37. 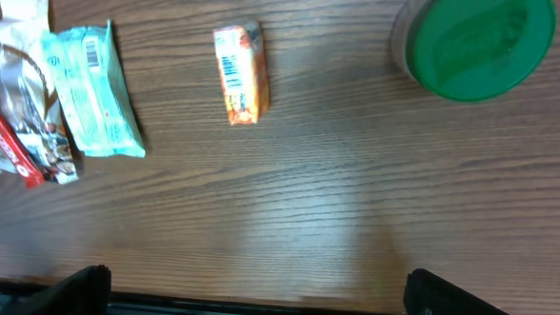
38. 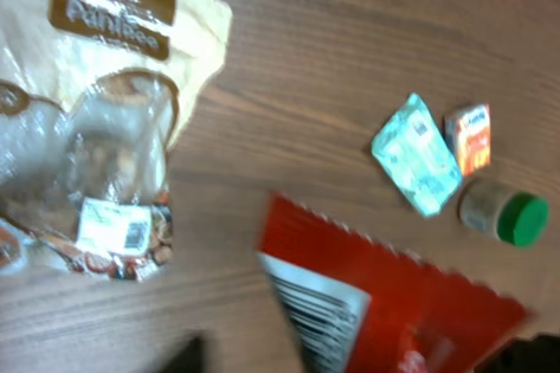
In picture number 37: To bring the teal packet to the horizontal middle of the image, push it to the right.
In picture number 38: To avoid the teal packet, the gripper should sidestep left.
